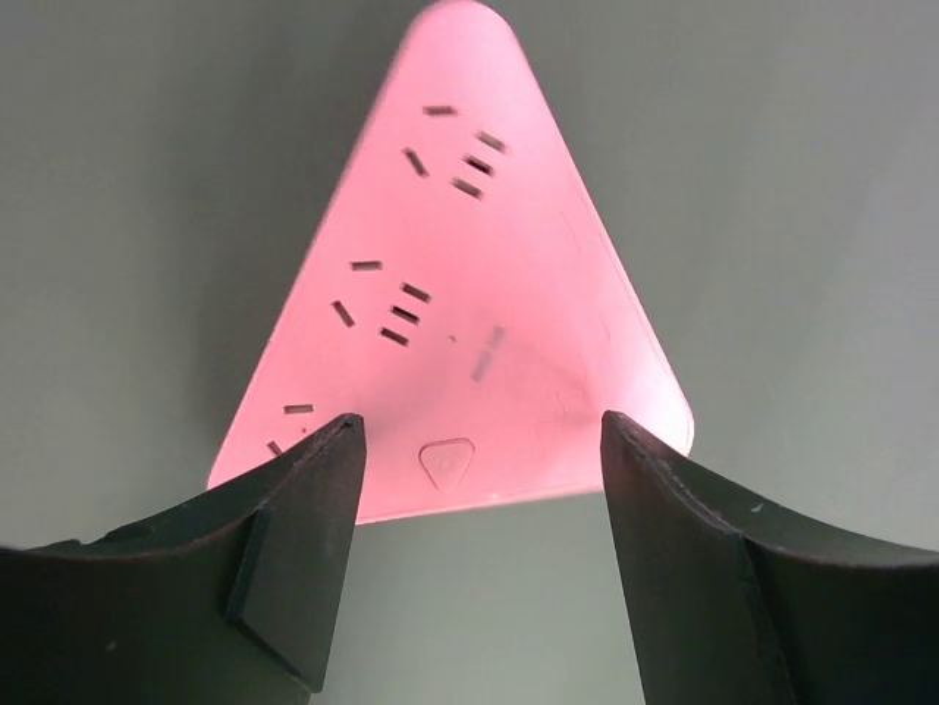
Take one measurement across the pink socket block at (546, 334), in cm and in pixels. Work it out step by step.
Actual size ≈ 11.0 cm
Edges: (317, 232), (682, 396)
Apparent size = √((682 - 317)² + (396 - 232)²) = 400 px
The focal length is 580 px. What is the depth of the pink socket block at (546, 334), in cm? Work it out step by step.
Depth = focal length × actual size / apparent size = 580 × 11.0 / 400 = 15.9 cm
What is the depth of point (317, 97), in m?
0.158
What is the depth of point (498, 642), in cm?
22.5
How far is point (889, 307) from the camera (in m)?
0.223
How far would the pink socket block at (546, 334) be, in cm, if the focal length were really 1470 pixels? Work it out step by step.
Depth = focal length × actual size / apparent size = 1470 × 11.0 / 400 = 40.4 cm
